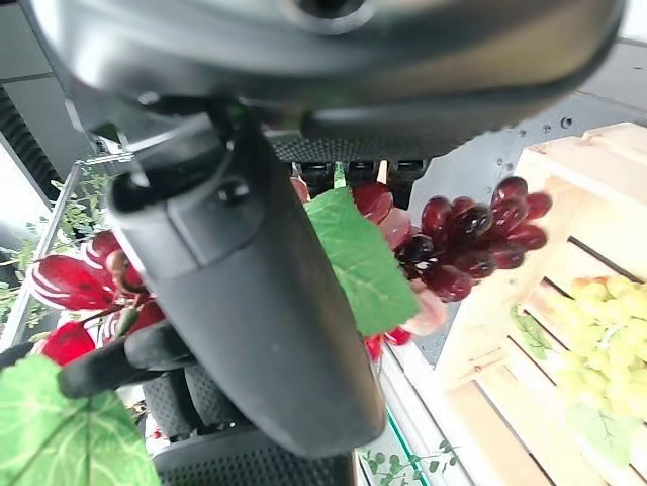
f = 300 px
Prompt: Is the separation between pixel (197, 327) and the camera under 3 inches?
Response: Yes

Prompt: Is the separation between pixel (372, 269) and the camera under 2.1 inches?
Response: No

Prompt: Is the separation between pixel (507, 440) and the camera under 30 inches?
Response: Yes

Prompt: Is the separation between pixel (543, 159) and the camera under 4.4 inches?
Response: No

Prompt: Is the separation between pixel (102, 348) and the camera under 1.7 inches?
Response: No

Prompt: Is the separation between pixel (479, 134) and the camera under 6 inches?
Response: Yes

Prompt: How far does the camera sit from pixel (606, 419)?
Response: Somewhere near 12.9 inches.

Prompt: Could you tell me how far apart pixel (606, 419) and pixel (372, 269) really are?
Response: 16.1 inches

